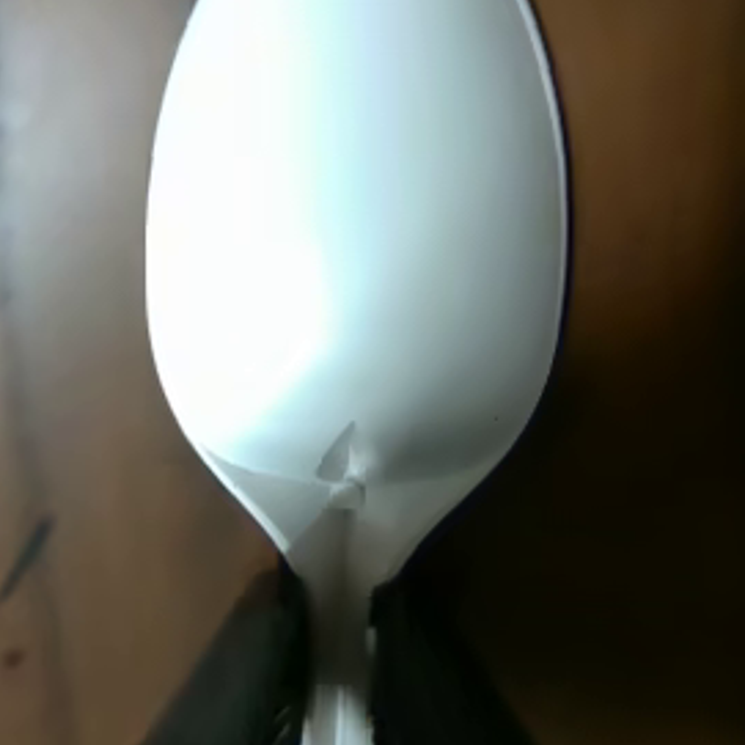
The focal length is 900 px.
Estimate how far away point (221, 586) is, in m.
0.097
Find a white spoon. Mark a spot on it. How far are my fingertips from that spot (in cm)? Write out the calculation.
Where the fingertips would meet: at (319, 617), depth ≈ 9.5 cm
White spoon: at (356, 226), depth ≈ 7.9 cm
Ahead = object depth - fingertip depth = 7.9 - 9.5 = -1.6 cm
Right of the fingertips ≈ 0.3 cm
Down from the fingertips ≈ -4.0 cm
Distance = √(ahead² + right² + down²) = √((-1.6)² + 0.3² + (-4.0)²) = 4.3 cm
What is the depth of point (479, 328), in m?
0.082
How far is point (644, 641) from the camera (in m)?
0.095
